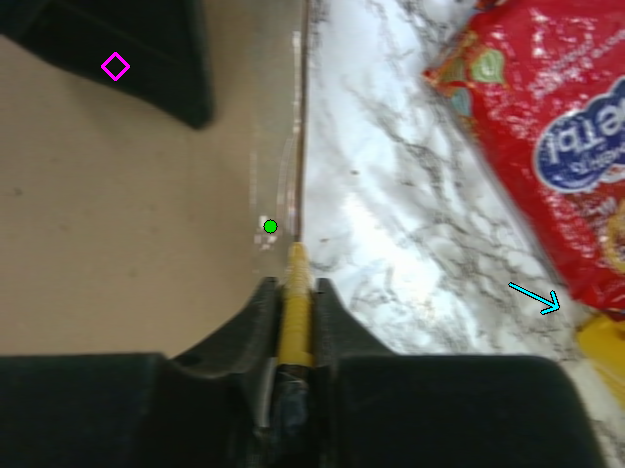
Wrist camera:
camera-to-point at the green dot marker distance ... 20.2 centimetres
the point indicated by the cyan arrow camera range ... 29.9 centimetres
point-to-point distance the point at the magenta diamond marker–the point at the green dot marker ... 9.7 centimetres
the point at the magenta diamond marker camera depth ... 14.5 centimetres
